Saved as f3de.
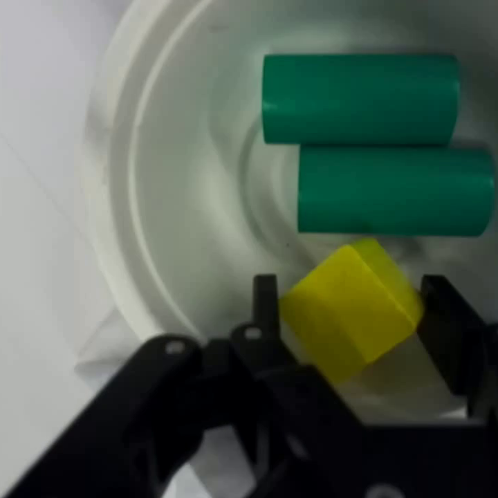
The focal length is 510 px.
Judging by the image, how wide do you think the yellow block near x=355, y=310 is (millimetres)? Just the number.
40
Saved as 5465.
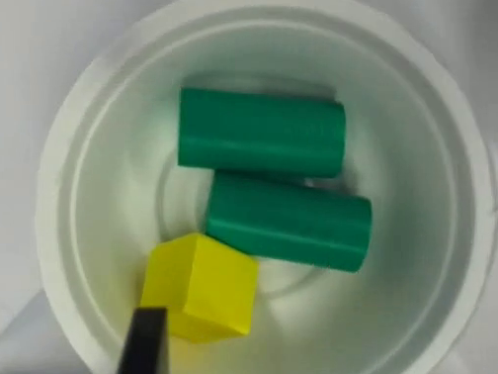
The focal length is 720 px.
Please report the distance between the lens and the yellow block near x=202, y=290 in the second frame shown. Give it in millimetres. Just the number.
256
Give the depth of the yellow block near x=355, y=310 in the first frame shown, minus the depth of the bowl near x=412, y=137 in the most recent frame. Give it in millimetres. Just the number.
-117
